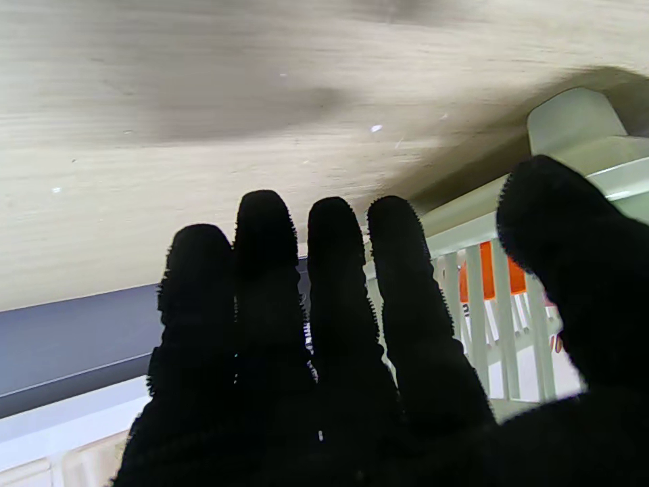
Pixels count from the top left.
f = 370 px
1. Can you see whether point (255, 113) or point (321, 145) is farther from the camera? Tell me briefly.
Looks like point (321, 145).
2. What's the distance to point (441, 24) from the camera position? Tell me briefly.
0.123m, roughly.
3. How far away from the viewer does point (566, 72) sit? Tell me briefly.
The depth is 0.177m.
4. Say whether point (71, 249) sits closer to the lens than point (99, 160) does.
No
